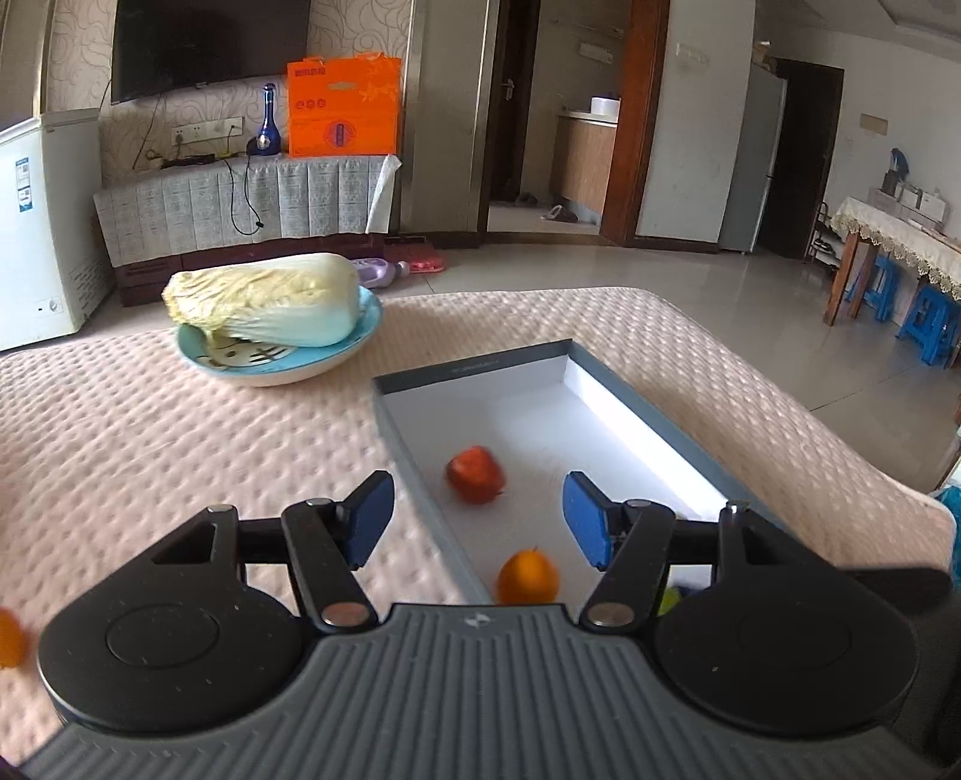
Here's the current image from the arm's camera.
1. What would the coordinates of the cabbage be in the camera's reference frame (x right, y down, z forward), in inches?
(-7.0, -2.6, 13.8)
